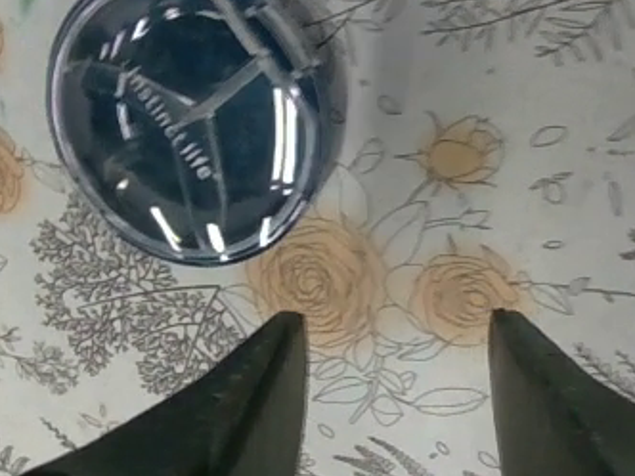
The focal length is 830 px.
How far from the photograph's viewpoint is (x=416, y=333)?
0.22 meters

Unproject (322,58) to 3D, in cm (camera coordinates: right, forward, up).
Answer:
(0.2, 20.4, 4.4)

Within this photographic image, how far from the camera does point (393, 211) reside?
0.697 ft

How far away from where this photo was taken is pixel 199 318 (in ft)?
0.81

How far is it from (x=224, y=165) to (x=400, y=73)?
0.05 m

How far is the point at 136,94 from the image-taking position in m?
0.21

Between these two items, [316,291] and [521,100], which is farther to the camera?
[316,291]

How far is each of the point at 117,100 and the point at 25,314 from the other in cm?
9.2

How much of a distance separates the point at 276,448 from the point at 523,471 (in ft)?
0.11

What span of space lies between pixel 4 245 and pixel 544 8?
0.17m

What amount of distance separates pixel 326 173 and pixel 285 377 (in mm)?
103

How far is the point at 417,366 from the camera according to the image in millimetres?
225

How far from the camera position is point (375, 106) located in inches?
8.07

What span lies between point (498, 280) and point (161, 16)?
0.10m

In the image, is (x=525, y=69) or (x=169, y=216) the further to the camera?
(x=169, y=216)

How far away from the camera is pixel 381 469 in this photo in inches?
9.49

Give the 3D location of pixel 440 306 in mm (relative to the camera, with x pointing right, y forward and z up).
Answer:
(33, 217, -18)

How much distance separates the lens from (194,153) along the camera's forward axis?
20.6 cm

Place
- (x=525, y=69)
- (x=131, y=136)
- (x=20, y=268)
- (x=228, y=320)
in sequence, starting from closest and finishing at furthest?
(x=525, y=69)
(x=131, y=136)
(x=228, y=320)
(x=20, y=268)

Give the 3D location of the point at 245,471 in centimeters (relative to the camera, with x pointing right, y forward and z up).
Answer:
(-0.8, 9.3, -2.6)

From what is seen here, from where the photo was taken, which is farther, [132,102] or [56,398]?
[56,398]

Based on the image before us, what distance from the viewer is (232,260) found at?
8.35 inches

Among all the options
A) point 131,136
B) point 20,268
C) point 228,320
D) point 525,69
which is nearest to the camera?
point 525,69
